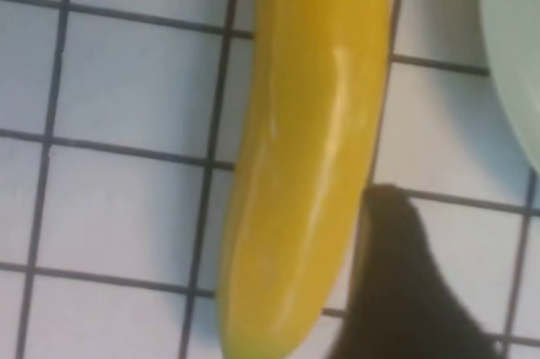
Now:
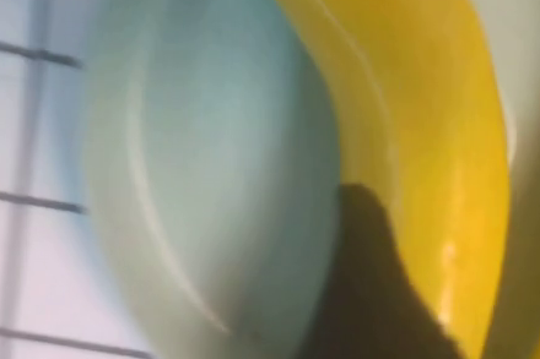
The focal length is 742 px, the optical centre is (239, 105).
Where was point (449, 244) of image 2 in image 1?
out of view
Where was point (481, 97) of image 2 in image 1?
out of view
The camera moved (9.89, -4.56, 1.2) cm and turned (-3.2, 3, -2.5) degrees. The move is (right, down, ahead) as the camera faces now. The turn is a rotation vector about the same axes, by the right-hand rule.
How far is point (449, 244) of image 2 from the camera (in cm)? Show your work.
Same point in image 1: out of view, so can't triangulate
Estimated depth ~ 16.5 cm
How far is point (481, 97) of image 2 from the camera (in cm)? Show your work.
Same point in image 1: out of view, so can't triangulate
Estimated depth ~ 16.8 cm
